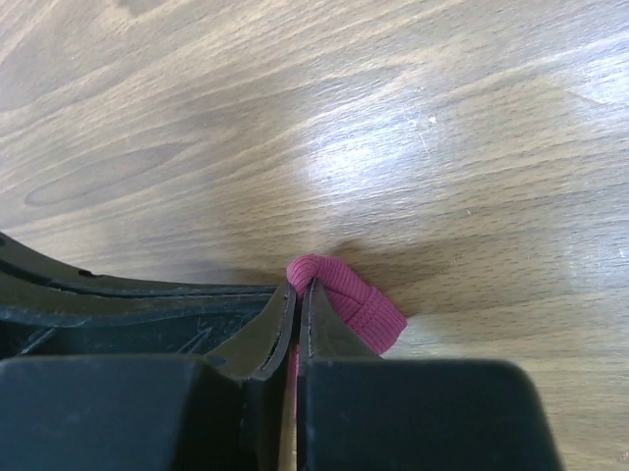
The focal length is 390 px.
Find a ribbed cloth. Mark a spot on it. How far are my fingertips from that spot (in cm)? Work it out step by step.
Where the fingertips would meet: pixel (302, 288), depth ≈ 14.9 cm
Ribbed cloth: pixel (364, 308), depth ≈ 14.5 cm
Ahead = object depth - fingertip depth = 14.5 - 14.9 = -0.4 cm
Right of the fingertips ≈ 2.3 cm
Down from the fingertips ≈ 0.7 cm
Total distance = sqrt(ahead^2 + right^2 + down^2) = sqrt((-0.4)^2 + 2.3^2 + 0.7^2) = 2.4 cm
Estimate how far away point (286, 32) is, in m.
0.15
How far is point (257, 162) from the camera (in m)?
0.17
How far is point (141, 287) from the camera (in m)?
0.15
